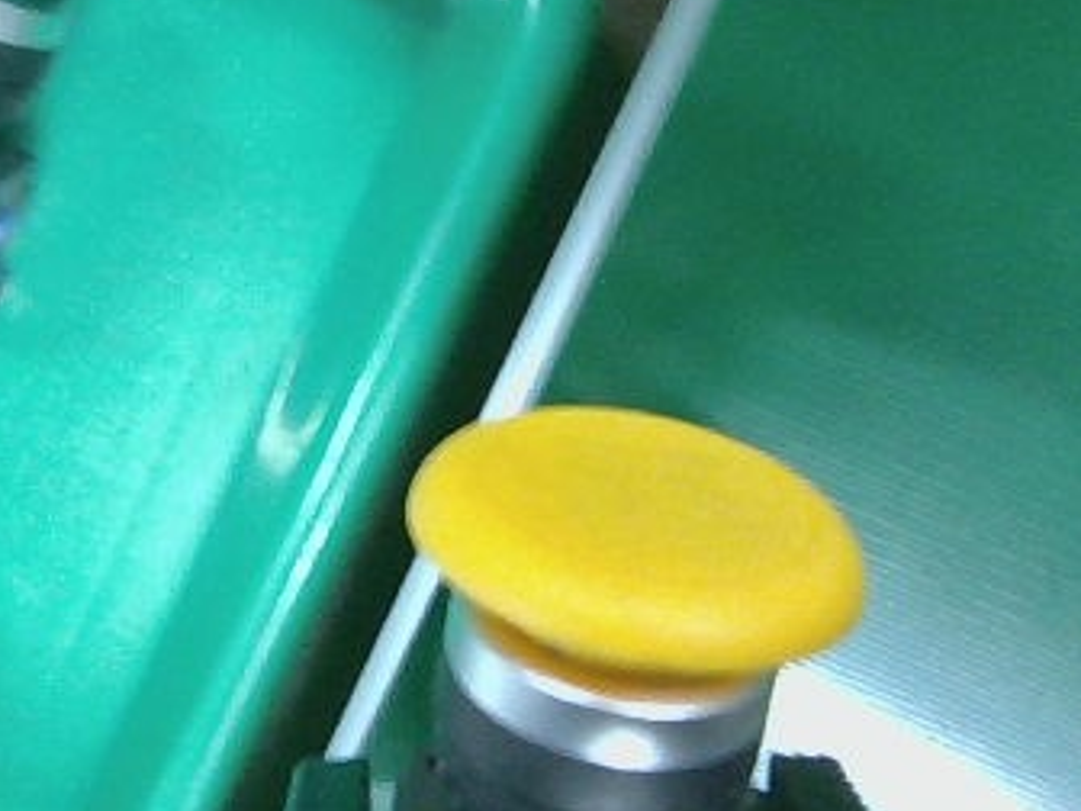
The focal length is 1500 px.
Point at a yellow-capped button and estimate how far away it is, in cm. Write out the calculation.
Pixel: (638, 542)
Endpoints: (410, 505), (861, 580)
Size in the image = √((861 - 410)² + (580 - 505)²) = 457 px
True size ≈ 3.9 cm
Depth = focal length · true size / size in the image = 1500 · 3.9 / 457 = 12.8 cm
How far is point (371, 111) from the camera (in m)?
0.235
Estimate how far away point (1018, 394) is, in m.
0.172
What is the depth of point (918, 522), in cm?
17.7
